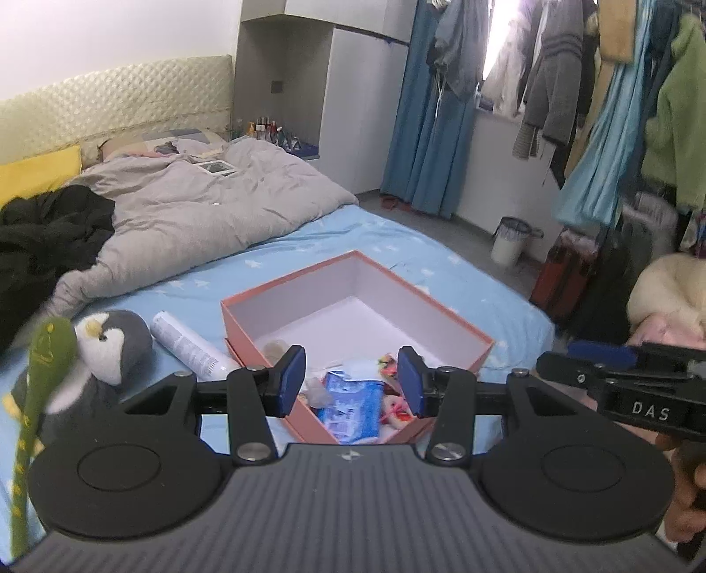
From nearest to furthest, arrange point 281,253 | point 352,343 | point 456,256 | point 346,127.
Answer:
point 352,343 < point 281,253 < point 456,256 < point 346,127

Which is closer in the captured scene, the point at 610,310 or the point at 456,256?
the point at 456,256

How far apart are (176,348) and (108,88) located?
1.636 meters

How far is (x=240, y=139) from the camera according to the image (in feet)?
4.373

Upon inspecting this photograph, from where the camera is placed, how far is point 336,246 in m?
0.898

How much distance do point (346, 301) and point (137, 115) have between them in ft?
5.354

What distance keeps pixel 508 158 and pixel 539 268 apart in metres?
0.793

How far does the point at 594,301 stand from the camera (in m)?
1.256

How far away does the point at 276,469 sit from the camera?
0.054m

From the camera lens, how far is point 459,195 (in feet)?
7.712

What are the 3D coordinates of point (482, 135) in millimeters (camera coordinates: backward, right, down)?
(-2063, 921, -1002)

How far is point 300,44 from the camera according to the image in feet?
5.594

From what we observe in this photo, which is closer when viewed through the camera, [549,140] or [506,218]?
[549,140]

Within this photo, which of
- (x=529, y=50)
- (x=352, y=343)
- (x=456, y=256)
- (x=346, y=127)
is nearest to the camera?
(x=352, y=343)

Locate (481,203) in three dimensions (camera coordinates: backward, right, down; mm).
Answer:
(-2278, 955, -541)

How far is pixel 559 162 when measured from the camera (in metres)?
1.081

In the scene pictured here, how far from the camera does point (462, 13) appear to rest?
1.010m

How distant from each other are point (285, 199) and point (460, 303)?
61.5 cm

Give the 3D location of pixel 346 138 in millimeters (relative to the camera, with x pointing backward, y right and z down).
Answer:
(-2070, -36, -921)

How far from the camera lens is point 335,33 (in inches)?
60.05

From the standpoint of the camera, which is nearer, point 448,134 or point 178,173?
point 178,173

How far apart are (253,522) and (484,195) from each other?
2.486 m

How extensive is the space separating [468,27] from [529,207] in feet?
4.392
